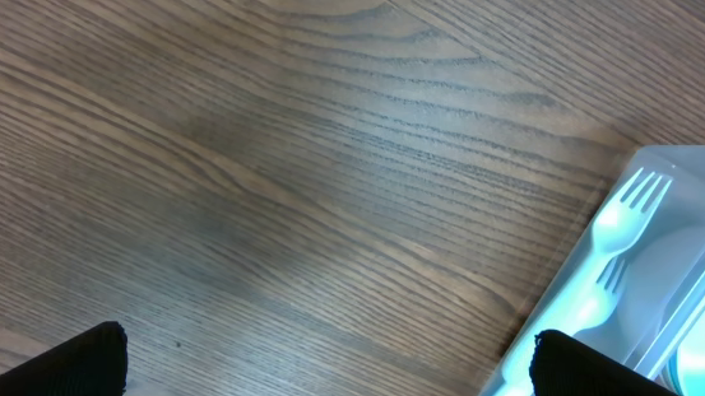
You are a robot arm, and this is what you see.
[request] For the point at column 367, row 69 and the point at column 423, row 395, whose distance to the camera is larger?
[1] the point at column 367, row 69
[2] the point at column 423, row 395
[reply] 2
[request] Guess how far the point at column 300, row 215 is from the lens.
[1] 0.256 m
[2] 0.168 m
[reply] 1
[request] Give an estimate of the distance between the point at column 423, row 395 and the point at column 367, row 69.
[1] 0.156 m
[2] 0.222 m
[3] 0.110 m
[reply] 2
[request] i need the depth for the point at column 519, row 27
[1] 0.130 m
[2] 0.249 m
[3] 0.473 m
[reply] 2
